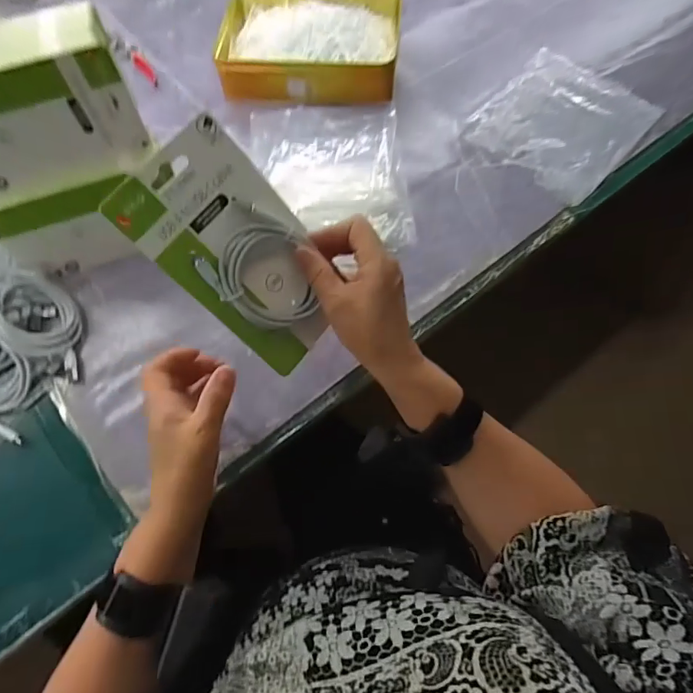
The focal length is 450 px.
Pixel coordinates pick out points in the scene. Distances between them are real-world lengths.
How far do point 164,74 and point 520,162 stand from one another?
52.8cm

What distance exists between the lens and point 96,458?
1.424 ft

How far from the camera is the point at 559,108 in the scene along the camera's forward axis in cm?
62.8

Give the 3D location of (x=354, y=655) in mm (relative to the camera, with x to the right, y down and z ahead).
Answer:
(5, 186, 271)

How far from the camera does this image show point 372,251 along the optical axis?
0.328 meters

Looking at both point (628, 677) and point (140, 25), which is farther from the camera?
point (140, 25)

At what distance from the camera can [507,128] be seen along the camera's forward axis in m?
0.615

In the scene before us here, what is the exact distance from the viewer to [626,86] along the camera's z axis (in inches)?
26.10

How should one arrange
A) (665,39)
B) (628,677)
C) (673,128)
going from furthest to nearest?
(665,39) → (673,128) → (628,677)

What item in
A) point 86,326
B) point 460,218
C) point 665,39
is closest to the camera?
point 86,326

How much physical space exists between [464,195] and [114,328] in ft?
1.468

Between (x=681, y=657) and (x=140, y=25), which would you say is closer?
(x=681, y=657)

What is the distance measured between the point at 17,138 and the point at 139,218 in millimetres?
222

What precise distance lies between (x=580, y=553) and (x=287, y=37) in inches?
28.40

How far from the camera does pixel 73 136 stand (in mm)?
426

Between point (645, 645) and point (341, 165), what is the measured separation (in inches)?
21.38

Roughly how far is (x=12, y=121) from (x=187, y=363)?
26.4cm

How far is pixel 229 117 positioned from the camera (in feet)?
2.026

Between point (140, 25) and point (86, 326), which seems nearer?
point (86, 326)

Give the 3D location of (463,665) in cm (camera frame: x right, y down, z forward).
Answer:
(6.0, 16.5, 23.2)

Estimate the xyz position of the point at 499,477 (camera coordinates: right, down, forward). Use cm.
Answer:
(11.6, 9.9, 34.0)

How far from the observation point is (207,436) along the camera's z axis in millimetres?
347

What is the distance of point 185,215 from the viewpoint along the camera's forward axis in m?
0.309
